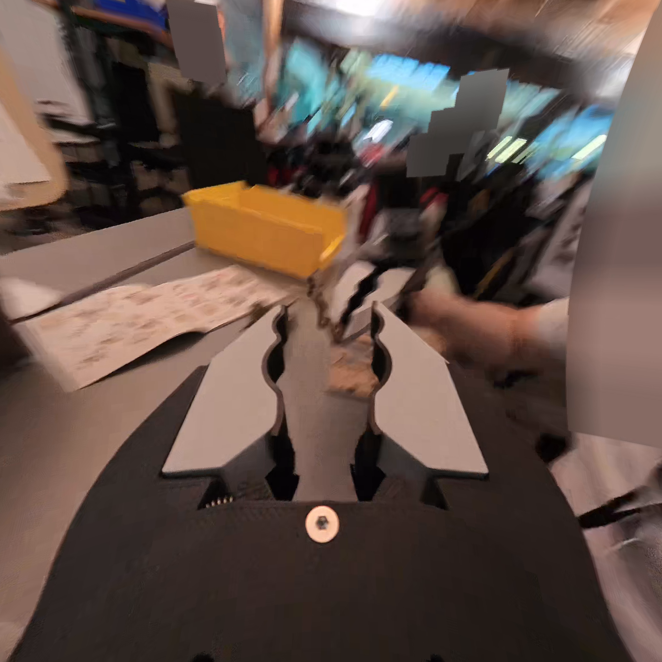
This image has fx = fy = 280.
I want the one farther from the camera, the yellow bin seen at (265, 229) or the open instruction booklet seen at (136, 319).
The yellow bin.
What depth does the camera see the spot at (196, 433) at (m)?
0.071m.
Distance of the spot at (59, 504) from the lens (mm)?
199mm.
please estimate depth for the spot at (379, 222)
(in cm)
92.8cm.
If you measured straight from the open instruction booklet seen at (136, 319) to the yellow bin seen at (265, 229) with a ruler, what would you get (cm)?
28.6cm.
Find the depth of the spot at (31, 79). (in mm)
2727mm.
